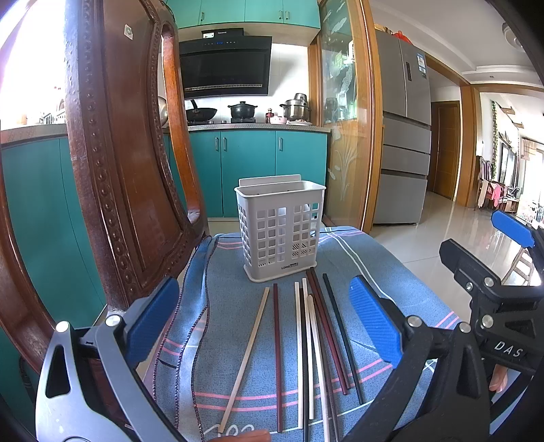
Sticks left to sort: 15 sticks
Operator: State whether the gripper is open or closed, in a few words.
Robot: The gripper is open.
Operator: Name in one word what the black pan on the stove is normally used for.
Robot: Cooking
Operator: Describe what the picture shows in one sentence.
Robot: A white perforated basket and several thin sticks rest on a blue striped cloth in front of a kitchen with teal cabinets, with black gripper fingers at the sides of the view.
Operator: Say the depth of the point at (271, 290).
Robot: 13.3 inches
Operator: I want the one farther from the camera, the white perforated utensil basket at (280, 231) or the point at (329, 48).
Robot: the point at (329, 48)
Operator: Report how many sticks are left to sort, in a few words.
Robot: 15 sticks
